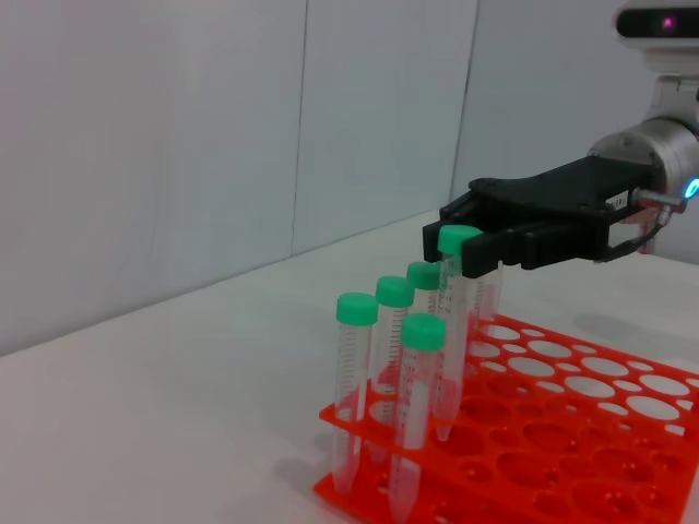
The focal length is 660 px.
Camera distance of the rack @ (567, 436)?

about 0.352 metres

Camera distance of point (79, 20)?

about 0.476 metres

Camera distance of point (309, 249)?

about 0.774 metres

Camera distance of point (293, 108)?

about 0.684 metres

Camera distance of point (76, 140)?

about 0.500 metres

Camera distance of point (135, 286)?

about 0.581 metres

